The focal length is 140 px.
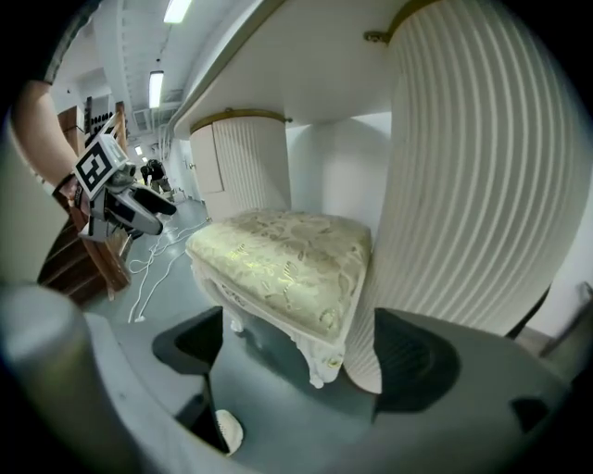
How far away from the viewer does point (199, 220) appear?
1.661 metres

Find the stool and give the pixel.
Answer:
(283, 264)

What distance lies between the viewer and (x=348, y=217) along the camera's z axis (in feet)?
2.211

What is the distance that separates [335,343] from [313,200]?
0.727 meters

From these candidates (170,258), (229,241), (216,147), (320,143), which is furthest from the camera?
(170,258)

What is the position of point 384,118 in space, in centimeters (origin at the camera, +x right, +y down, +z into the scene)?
(32.7, -44.6, 37.6)

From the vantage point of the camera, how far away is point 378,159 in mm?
472

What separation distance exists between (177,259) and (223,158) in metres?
1.028

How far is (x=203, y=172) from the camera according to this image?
1.332ft

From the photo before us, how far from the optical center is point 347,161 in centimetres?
55.5

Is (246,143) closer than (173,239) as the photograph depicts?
Yes

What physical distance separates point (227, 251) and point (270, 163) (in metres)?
0.360

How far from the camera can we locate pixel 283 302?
149 millimetres

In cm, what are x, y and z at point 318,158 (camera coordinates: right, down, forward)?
(10.3, -38.9, 63.5)

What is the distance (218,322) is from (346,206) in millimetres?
688

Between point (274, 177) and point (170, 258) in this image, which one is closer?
point (274, 177)

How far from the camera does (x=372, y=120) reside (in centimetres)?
40.8

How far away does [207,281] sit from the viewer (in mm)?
300
